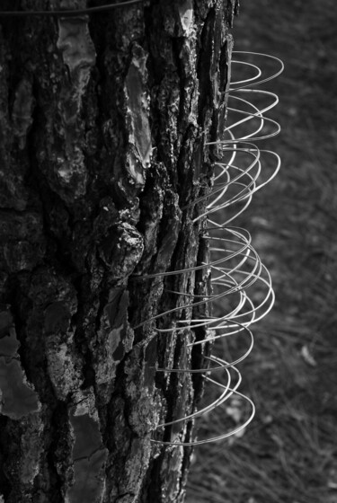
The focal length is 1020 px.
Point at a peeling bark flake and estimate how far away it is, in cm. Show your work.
Position in the image: (137, 116)
Edges: (136, 44), (139, 184)
Span in pixels = √((139 − 136)² + (184 − 44)²) = 140 px
True span ≈ 16.0 cm
Depth = focal length × true span / span in pixels = 1020 × 16.0 / 140 = 116.6 cm
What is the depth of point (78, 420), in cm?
124.7
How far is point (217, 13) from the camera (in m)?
1.228
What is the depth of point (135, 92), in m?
1.160
